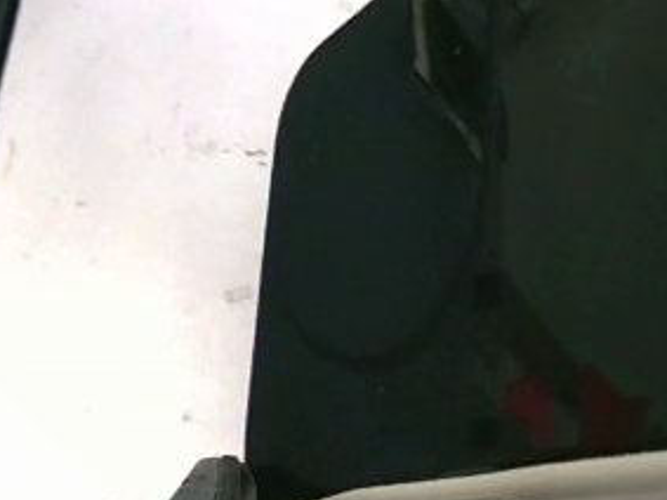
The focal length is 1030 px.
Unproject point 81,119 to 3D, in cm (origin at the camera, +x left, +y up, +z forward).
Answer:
(10.3, 5.2, 42.8)

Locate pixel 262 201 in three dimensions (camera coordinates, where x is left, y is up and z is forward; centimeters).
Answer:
(2.8, 1.8, 41.5)

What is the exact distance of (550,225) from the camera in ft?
0.310

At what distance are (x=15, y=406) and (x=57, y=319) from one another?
0.037 metres

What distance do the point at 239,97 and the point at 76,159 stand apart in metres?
0.071

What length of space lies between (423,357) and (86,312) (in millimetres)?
302

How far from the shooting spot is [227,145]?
0.425m

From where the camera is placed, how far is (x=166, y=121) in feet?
1.408

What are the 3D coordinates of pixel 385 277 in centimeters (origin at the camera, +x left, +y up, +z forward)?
(-0.6, -0.3, 11.7)

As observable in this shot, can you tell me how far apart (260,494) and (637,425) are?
63mm

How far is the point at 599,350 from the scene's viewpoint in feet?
0.278

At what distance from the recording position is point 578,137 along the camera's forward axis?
95 millimetres

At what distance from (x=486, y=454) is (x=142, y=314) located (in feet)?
1.014

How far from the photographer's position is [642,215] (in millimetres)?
84

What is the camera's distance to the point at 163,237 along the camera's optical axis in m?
0.406

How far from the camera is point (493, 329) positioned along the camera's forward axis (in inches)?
3.87

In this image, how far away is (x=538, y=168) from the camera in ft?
0.324
